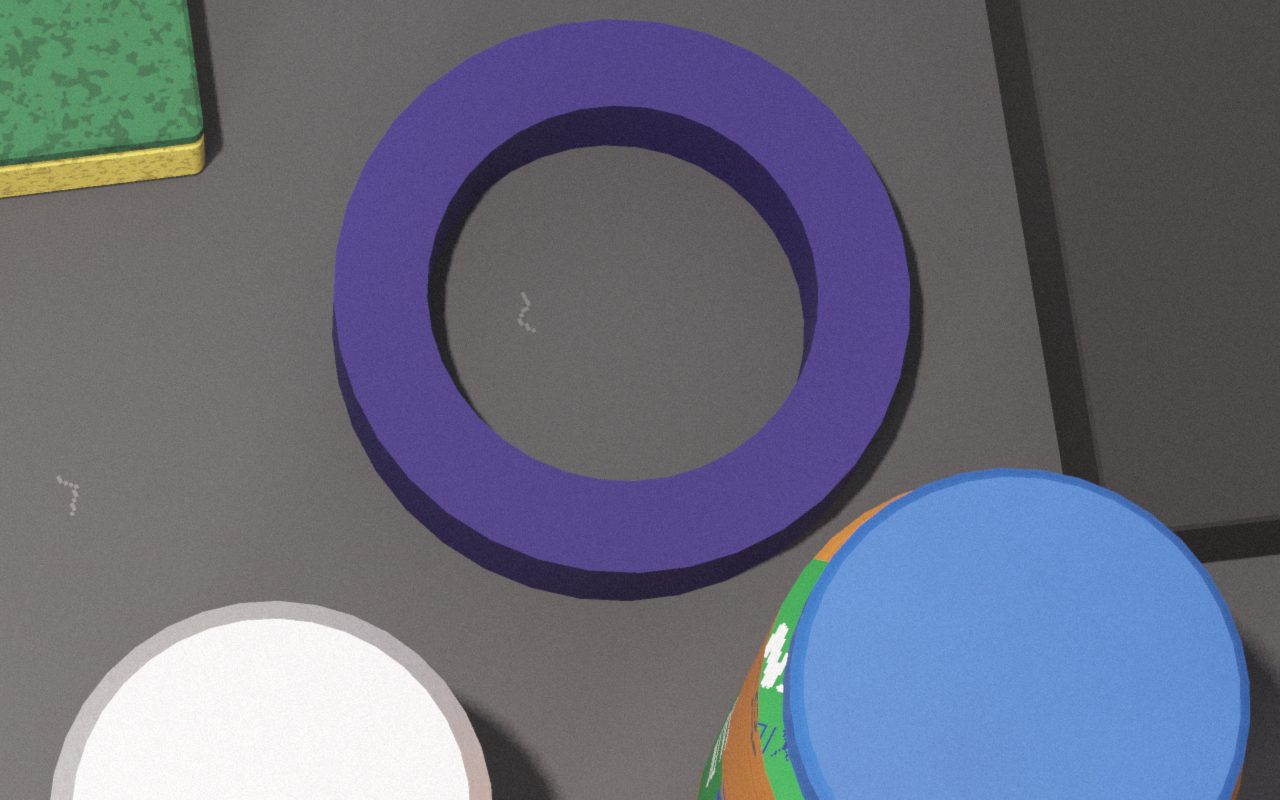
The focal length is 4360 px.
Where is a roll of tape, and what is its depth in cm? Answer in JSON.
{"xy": [691, 122], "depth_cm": 85.5}
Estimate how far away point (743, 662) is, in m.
0.850
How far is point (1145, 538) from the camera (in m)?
0.713
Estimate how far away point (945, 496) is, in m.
0.712
